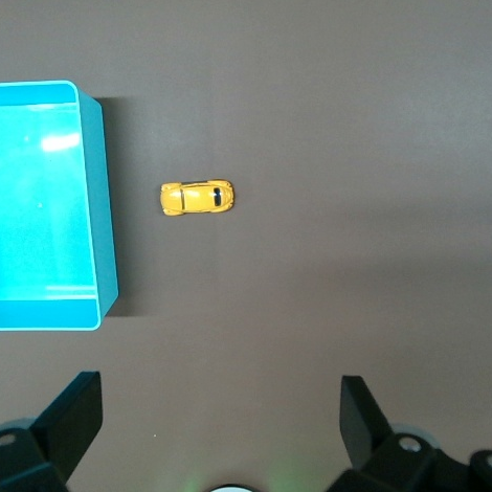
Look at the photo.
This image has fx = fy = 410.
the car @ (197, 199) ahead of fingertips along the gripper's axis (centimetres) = 42
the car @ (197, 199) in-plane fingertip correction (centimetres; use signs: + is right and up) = (-6, 9)
